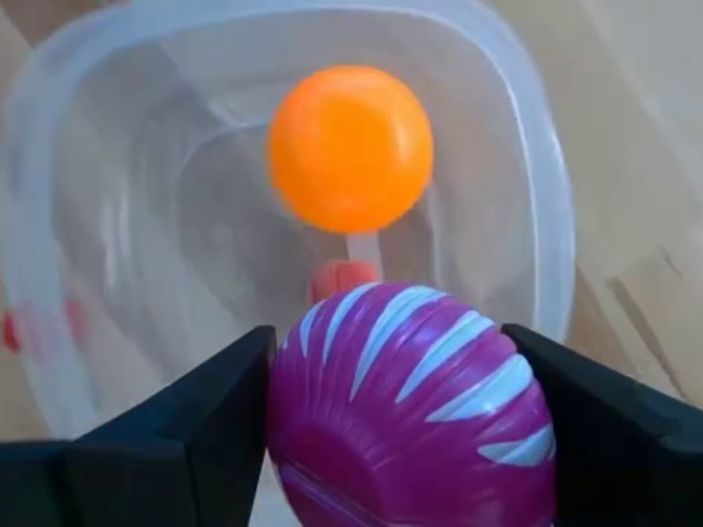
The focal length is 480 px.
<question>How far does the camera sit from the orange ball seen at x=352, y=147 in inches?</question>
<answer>Around 5.4 inches.</answer>
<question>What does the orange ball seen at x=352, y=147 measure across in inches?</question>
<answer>Around 2.0 inches.</answer>
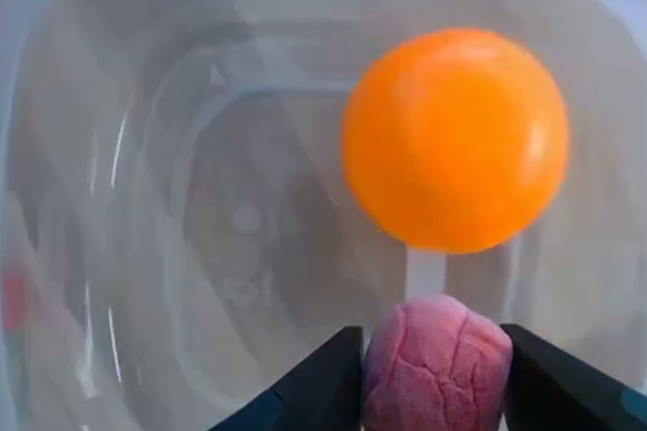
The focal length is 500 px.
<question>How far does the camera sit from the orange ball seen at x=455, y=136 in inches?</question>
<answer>Around 4.0 inches.</answer>
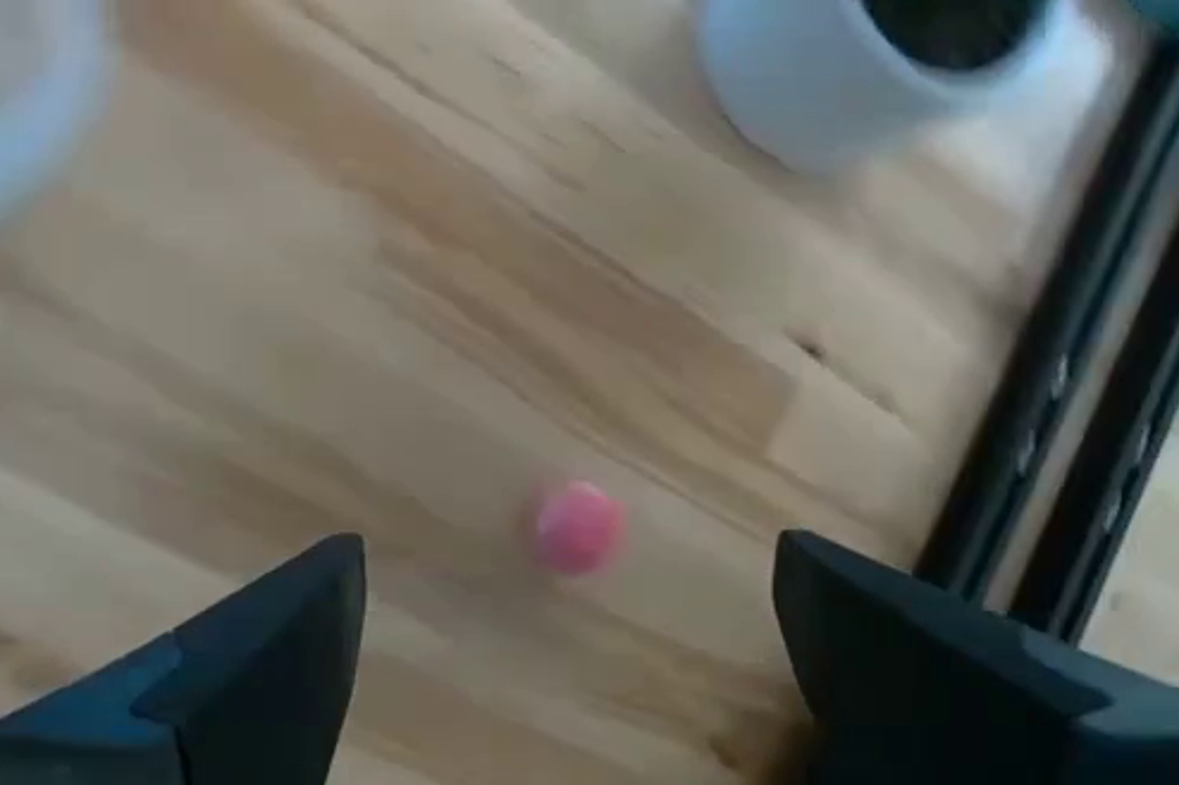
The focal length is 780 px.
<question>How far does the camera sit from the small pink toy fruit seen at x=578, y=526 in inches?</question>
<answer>Around 11.2 inches.</answer>
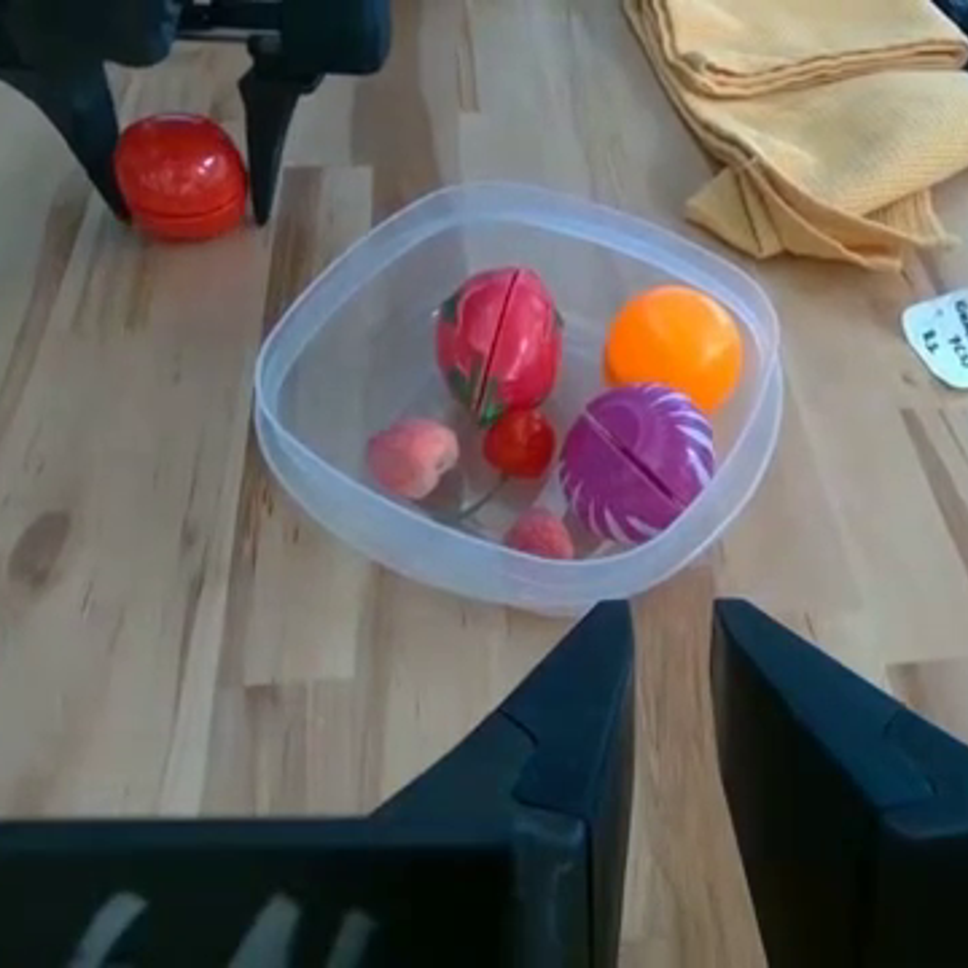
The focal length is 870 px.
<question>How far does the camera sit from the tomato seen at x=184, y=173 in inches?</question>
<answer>Around 15.0 inches.</answer>
